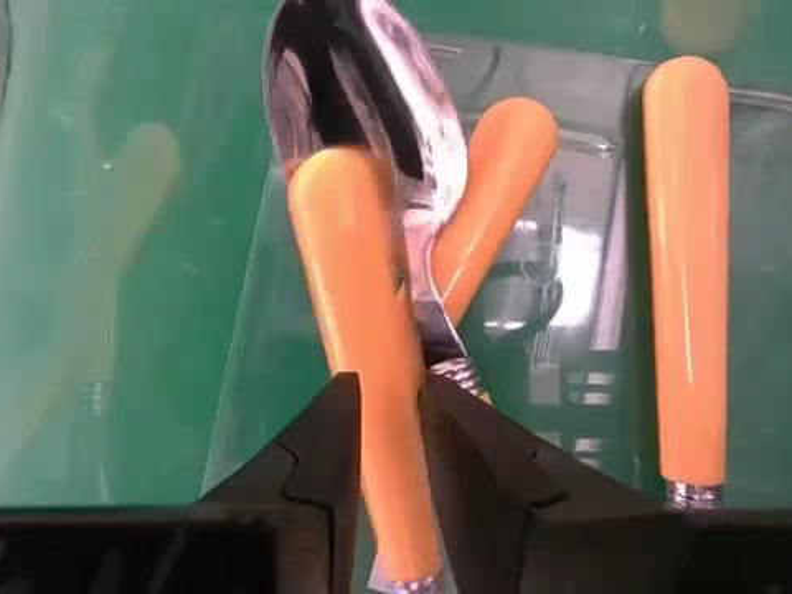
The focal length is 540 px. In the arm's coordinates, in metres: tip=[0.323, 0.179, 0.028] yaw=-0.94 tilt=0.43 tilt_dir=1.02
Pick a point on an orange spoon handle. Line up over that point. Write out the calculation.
Orange spoon handle: at (685, 96)
Where the gripper would land: (393, 393)
Offset right in the image ≈ 0.064 m
Offset up in the image ≈ 0.065 m
Image right, in the arm's axes = (cos(yaw), sin(yaw)) = (cos(-0.94), sin(-0.94)) = (0.590, -0.808)
Image up, in the arm's axes = (-sin(yaw), cos(yaw)) = (0.808, 0.590)
Move = offset right × image right + offset up × image up = 0.064 × (0.590, -0.808) + 0.065 × (0.808, 0.590) = (0.090, -0.013) m
New position = tip + move = (0.323, 0.179) + (0.090, -0.013) = (0.413, 0.166) m
Distance to move = √(0.090² + (-0.013)²) = 0.091 m
Lined up before the move (within 0.02 m)? 0.091 ≥ 0.02, so no
